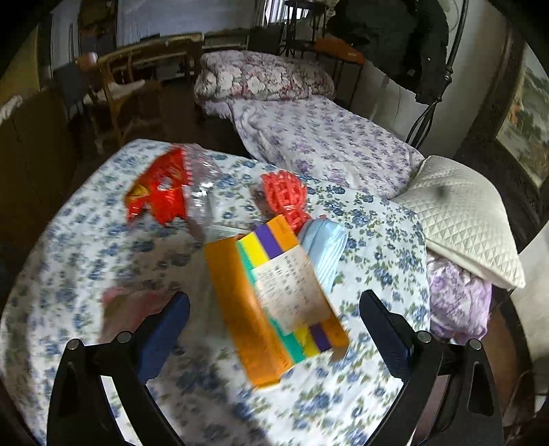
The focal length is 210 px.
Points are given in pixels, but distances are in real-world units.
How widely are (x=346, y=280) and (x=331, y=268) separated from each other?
41mm

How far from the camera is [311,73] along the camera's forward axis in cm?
101.6

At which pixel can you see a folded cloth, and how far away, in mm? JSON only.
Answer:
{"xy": [326, 247], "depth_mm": 156}

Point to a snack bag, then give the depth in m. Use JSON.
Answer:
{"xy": [155, 192], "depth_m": 0.170}

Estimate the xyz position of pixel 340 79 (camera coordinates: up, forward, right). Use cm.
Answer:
(115.0, 121.7, 48.4)

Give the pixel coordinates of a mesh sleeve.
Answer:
(283,194)

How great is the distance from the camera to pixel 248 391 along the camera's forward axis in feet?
0.390

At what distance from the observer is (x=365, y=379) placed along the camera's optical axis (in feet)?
0.423

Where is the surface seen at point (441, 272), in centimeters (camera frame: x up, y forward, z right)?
(-7.6, 31.6, 32.4)

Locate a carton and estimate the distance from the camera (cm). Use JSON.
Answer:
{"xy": [261, 308], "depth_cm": 12.7}

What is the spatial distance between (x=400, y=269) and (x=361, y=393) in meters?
0.133

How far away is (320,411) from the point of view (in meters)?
0.112

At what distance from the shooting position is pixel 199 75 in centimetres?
100.2

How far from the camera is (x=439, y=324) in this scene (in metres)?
0.304

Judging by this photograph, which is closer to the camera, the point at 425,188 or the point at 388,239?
the point at 388,239

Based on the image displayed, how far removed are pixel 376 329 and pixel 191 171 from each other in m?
0.161

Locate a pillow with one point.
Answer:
[460, 220]

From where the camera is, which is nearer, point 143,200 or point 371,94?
point 143,200

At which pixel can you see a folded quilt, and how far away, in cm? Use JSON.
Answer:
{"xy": [264, 80], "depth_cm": 90.3}

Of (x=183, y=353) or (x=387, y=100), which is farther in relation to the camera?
(x=387, y=100)

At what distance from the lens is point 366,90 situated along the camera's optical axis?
117.7 centimetres

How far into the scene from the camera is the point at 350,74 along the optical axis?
120.5 centimetres

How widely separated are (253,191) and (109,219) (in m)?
0.176
